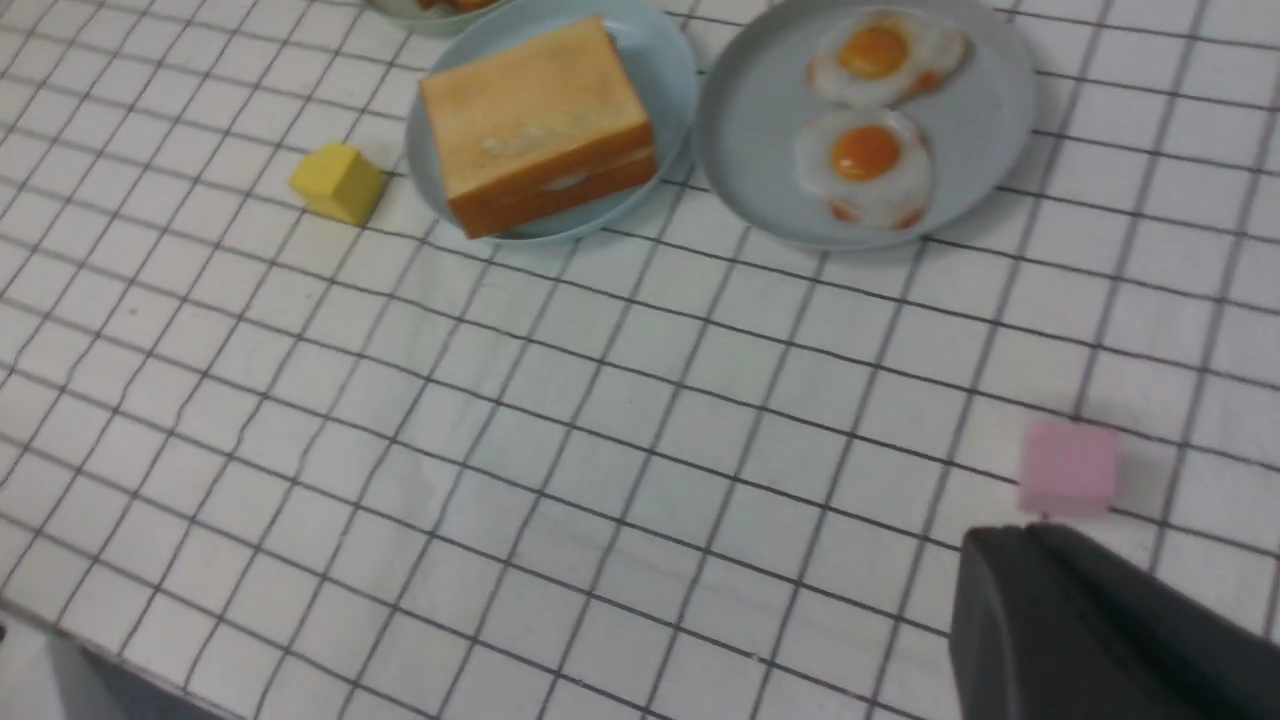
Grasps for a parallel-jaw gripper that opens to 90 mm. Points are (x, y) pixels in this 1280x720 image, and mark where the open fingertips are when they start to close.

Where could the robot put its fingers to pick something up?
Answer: [[304, 224], [385, 154]]

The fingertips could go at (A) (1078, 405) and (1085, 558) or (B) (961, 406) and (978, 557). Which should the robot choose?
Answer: A

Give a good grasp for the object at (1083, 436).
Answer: [[993, 472], [1132, 484]]

